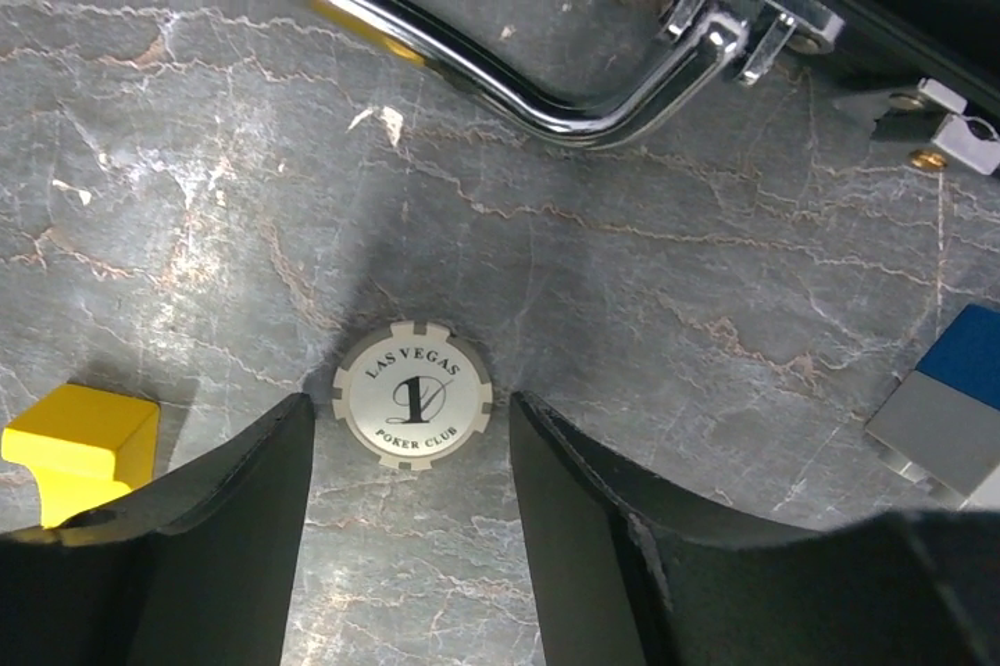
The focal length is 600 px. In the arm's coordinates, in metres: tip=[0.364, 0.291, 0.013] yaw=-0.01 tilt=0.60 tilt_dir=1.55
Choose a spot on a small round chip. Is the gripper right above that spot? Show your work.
Small round chip: pixel (413, 387)
Going straight down, the gripper lands at: (411, 403)
Gap right in the image ≈ 0.000 m
Gap up in the image ≈ 0.004 m
Image right, in the arm's axes = (cos(yaw), sin(yaw)) = (cos(-0.01), sin(-0.01)) = (1.000, -0.010)
Image up, in the arm's axes = (-sin(yaw), cos(yaw)) = (0.010, 1.000)
Move = gap right × image right + gap up × image up = 0.000 × (1.000, -0.010) + 0.004 × (0.010, 1.000) = (0.000, 0.004) m
Target = tip + move = (0.364, 0.291) + (0.000, 0.004) = (0.364, 0.295) m
Distance to move = √(0.000² + 0.004²) = 0.004 m
Lined up (within 0.02 m)? 0.004 < 0.02, so yes
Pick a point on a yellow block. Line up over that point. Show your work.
Yellow block: pixel (82, 437)
Going straight down, the gripper lands at: (411, 403)
Gap right in the image ≈ -0.073 m
Gap up in the image ≈ -0.001 m
Image right, in the arm's axes = (cos(yaw), sin(yaw)) = (cos(-0.01), sin(-0.01)) = (1.000, -0.010)
Image up, in the arm's axes = (-sin(yaw), cos(yaw)) = (0.010, 1.000)
Move = gap right × image right + gap up × image up = -0.073 × (1.000, -0.010) + (-0.001) × (0.010, 1.000) = (-0.073, 0.000) m
Target = tip + move = (0.364, 0.291) + (-0.073, 0.000) = (0.291, 0.291) m
Distance to move = √((-0.073)² + 0.000²) = 0.073 m
Lined up to begin with (within 0.02 m)? 0.073 ≥ 0.02, so no
